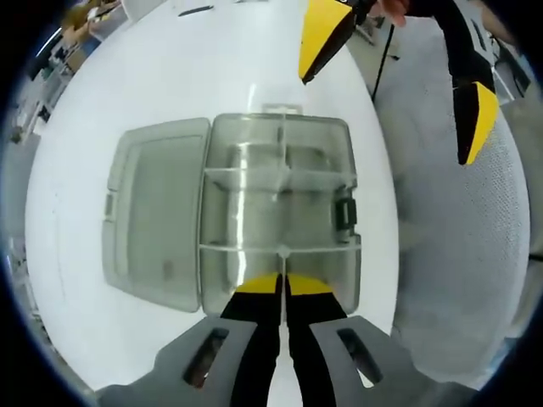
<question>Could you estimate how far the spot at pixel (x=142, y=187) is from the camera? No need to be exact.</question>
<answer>16 cm.</answer>
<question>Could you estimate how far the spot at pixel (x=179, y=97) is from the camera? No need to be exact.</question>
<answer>19 cm.</answer>
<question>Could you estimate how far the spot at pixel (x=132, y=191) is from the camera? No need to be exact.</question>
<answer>15 cm.</answer>
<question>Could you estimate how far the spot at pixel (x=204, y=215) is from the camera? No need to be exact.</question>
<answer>13 cm.</answer>
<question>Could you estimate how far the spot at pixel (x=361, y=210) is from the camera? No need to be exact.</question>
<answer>18 cm.</answer>
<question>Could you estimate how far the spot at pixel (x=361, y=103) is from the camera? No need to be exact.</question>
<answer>21 cm.</answer>
